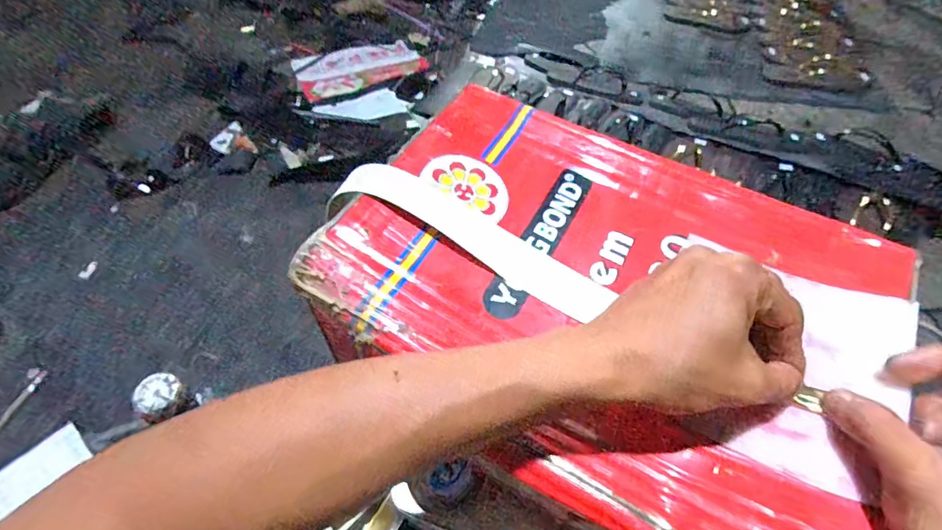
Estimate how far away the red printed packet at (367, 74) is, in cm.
125.1
